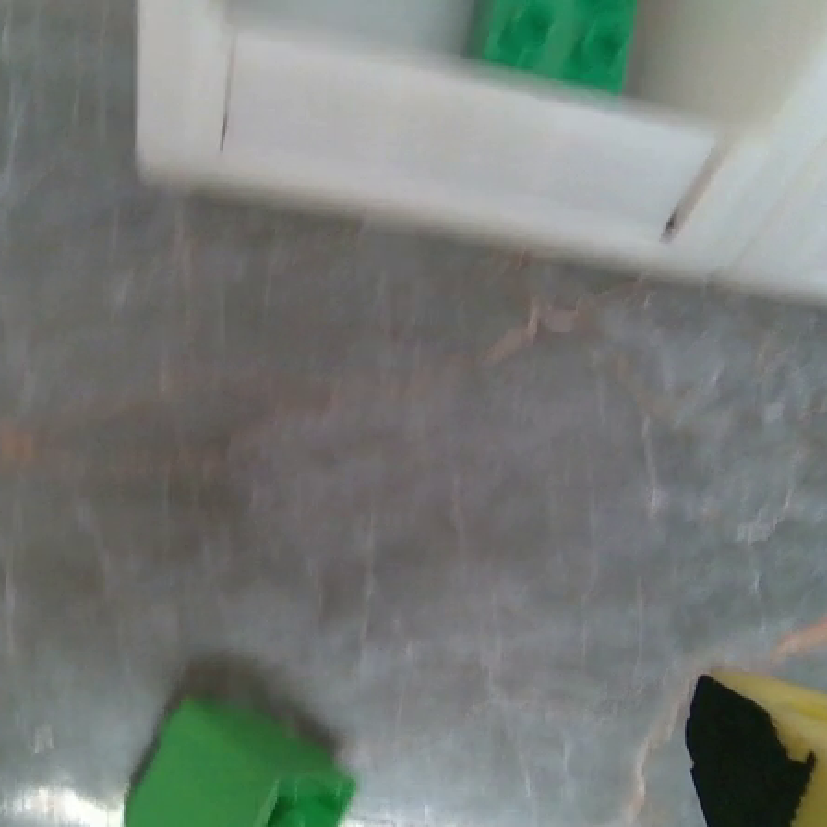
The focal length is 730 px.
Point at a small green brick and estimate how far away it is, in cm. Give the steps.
Position in the image: (571, 41)
Opposite edges: (471, 46), (630, 46)
Span in pixels = 630 - 471 = 159 px
True span ≈ 3.4 cm
Depth = focal length × true span / span in pixels = 730 × 3.4 / 159 = 15.6 cm
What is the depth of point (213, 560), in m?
0.160
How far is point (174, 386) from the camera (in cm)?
16.1
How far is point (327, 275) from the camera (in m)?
0.167
